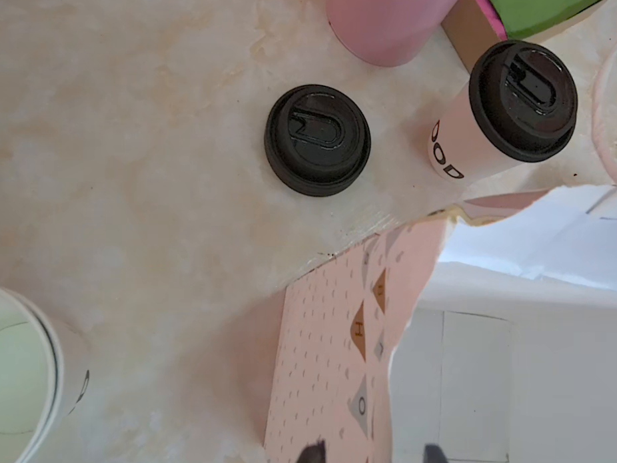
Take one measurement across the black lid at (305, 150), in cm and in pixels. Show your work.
Actual span: about 8.7 cm
Edge pixels: (279, 177), (353, 102)
Span in the image = sqrt((353 - 279)^2 + (177 - 102)^2) = 105 px
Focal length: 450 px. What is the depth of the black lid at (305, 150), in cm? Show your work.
Distance from the camera = focal length * actual span / span in the image = 450 * 8.7 / 105 = 37.3 cm
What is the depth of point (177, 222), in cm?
34.1
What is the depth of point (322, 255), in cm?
37.1
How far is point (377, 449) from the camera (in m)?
0.110
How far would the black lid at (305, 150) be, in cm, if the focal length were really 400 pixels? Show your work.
Distance from the camera = focal length * actual span / span in the image = 400 * 8.7 / 105 = 33.1 cm
